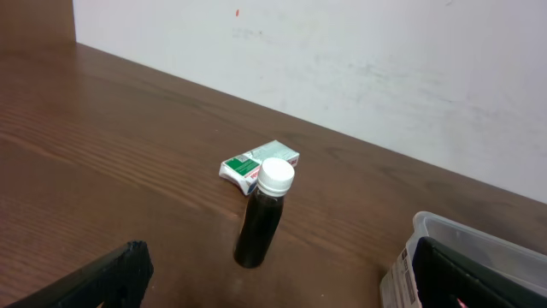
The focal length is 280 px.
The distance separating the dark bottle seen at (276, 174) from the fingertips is 14 cm.
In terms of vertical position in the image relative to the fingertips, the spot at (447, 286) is further down.
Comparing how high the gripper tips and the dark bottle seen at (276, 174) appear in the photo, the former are lower.
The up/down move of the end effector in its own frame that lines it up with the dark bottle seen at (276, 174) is 4 cm down.
